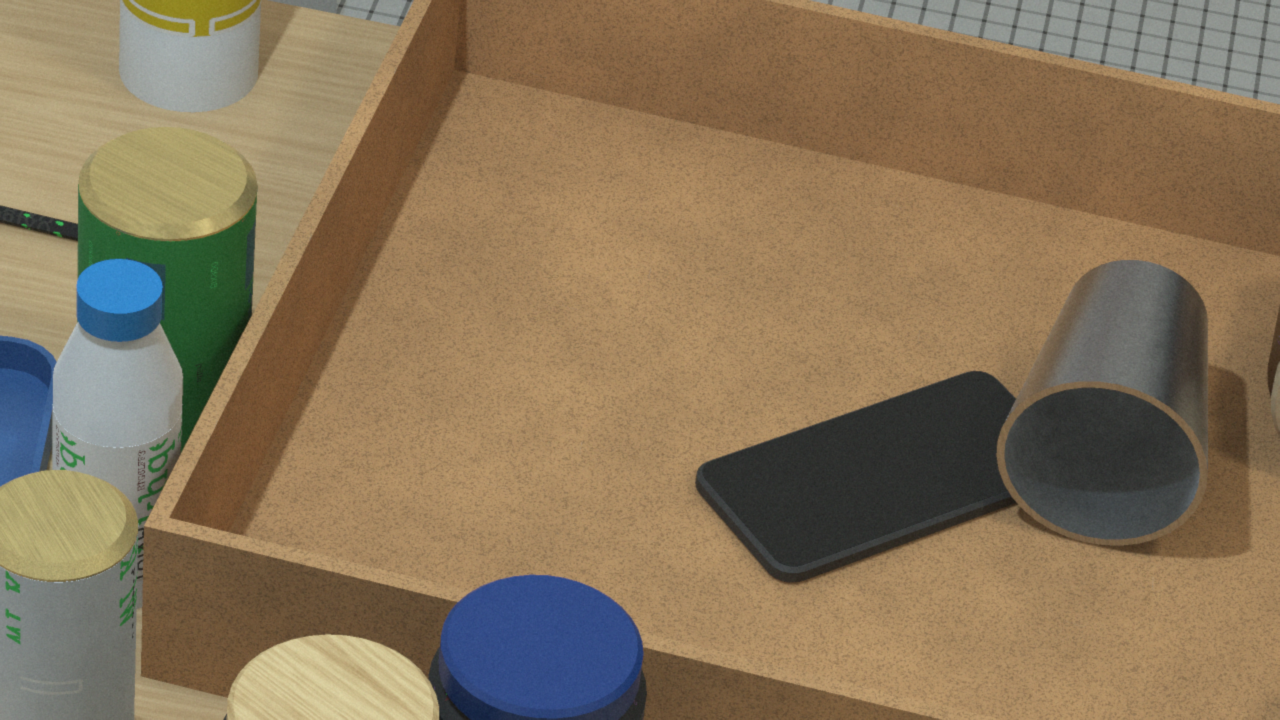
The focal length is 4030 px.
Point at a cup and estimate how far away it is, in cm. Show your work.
Location: (1108, 436)
Opposite edges: (1102, 264), (1102, 544)
Size in the image = 544 - 264 = 280 px
Actual size ≈ 11.2 cm
Distance = focal length × actual size / size in the image = 4030 × 11.2 / 280 = 161.2 cm
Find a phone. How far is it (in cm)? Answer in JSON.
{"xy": [865, 478], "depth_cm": 157.0}
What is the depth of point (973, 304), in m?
1.671
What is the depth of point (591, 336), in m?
1.632
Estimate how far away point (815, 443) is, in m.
1.583
